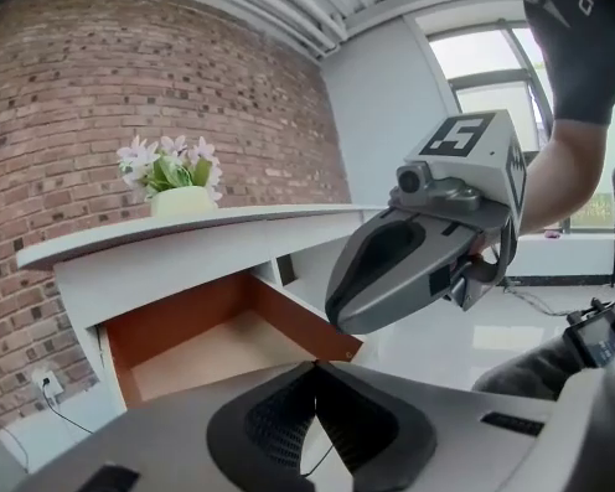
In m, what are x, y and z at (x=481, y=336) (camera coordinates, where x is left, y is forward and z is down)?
(-0.988, 0.742, 0.490)

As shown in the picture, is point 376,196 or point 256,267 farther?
point 376,196

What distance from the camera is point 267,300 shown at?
0.37 metres

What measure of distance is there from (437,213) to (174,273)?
30.4 cm

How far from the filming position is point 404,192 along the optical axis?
0.496 ft

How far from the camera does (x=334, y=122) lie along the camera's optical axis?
1852mm

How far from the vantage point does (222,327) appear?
35.2 centimetres

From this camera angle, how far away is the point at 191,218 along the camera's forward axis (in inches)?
7.80

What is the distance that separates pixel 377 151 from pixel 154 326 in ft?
6.60

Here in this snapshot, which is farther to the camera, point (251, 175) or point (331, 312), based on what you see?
point (251, 175)

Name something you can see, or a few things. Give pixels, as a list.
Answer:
- brick wall [45,135]

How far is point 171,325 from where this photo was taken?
284 mm

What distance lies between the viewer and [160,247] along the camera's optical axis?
0.22 meters

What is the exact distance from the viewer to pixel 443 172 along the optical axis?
0.411 ft

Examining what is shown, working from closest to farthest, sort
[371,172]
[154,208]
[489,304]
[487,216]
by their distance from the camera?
[487,216]
[154,208]
[489,304]
[371,172]

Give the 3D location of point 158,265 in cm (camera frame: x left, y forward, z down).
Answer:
(19.7, 21.1, 2.2)

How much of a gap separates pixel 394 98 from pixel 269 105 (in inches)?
46.74

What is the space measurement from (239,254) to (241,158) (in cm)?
89.6
